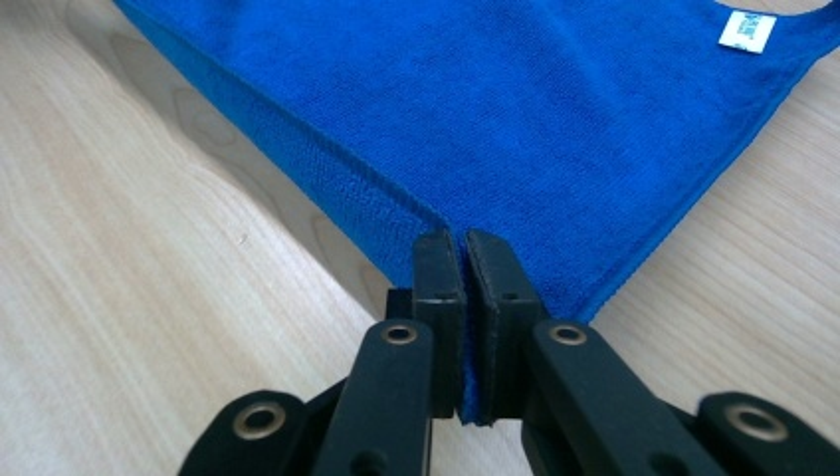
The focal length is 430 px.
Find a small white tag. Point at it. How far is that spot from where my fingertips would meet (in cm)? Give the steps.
Where the fingertips would meet: at (452, 270), depth ≈ 11.2 cm
Small white tag: at (747, 28), depth ≈ 21.9 cm
Forward = object depth - fingertip depth = 21.9 - 11.2 = 10.7 cm
Right of the fingertips ≈ 16.0 cm
Down from the fingertips ≈ -11.6 cm
Total distance = √(forward² + right² + down²) = √(10.7² + 16.0² + (-11.6)²) = 22.5 cm
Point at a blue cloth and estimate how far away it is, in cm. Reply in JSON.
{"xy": [541, 121], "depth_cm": 18.8}
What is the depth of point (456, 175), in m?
0.173
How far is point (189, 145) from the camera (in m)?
0.179
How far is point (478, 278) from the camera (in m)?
0.087
